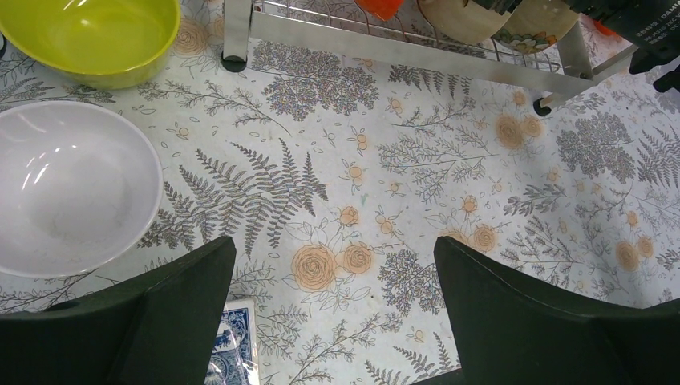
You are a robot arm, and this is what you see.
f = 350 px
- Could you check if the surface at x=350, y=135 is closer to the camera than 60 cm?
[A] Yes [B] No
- [A] Yes
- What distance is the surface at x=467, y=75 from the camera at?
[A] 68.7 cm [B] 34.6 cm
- [B] 34.6 cm
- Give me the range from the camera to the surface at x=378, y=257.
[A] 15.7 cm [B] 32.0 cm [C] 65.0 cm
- [B] 32.0 cm
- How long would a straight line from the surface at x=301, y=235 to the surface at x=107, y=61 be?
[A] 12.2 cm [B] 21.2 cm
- [B] 21.2 cm
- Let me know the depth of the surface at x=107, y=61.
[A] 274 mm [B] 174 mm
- [A] 274 mm
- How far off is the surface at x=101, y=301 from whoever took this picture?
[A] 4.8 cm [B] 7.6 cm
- [B] 7.6 cm
